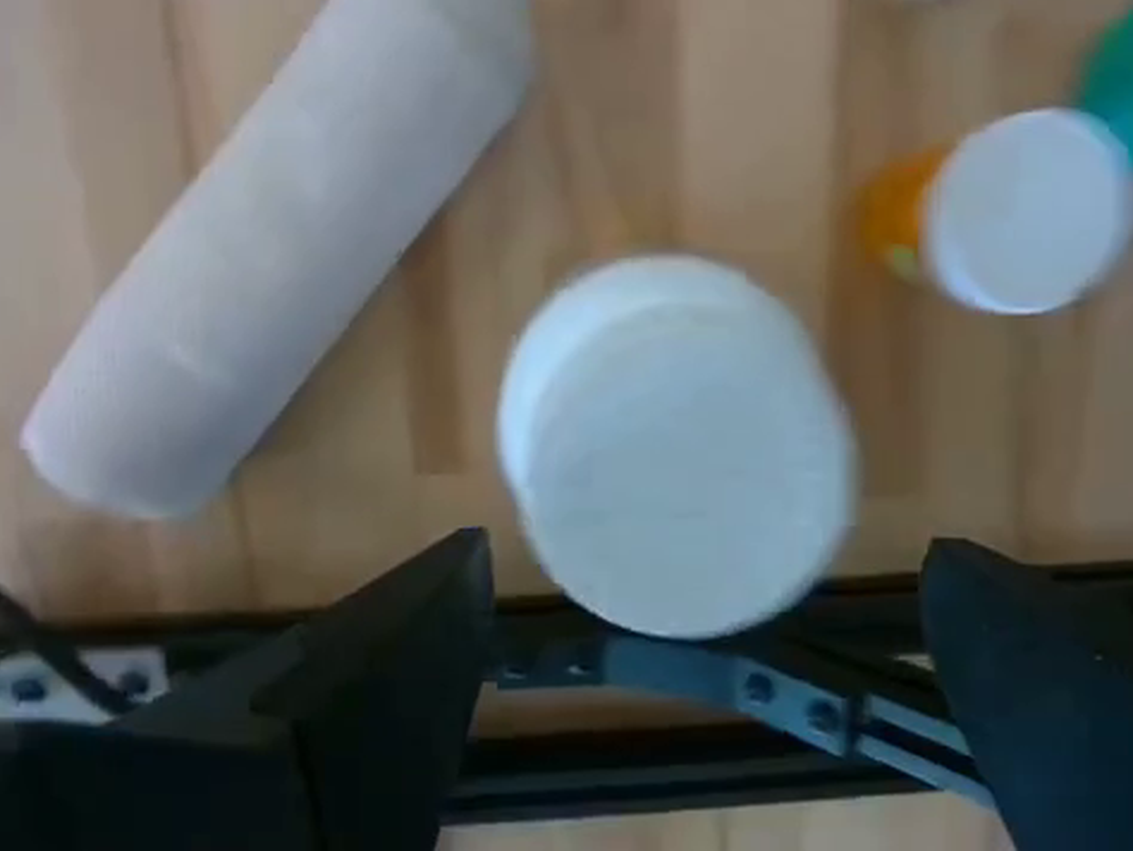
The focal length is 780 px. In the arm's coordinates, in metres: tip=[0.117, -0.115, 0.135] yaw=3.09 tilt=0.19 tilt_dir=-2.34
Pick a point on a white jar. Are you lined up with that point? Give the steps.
White jar: pixel (680, 445)
Going straight down, the gripper lands at: (709, 563)
Error right in the picture: about -0.004 m
Error up in the picture: about 0.017 m
Picture right, in the arm's axes = (cos(yaw), sin(yaw)) = (cos(3.09), sin(3.09)) = (-0.999, 0.052)
Picture up, in the arm's axes = (-sin(yaw), cos(yaw)) = (-0.052, -0.999)
Move = error right * picture right + error up * picture up = -0.004 * (-0.999, 0.052) + 0.017 * (-0.052, -0.999) = (0.003, -0.017) m
New position = tip + move = (0.117, -0.115) + (0.003, -0.017) = (0.120, -0.132) m
Distance to move = sqrt(0.003^2 + (-0.017)^2) = 0.017 m
Lined up (within 0.02 m)? 0.017 < 0.02, so yes
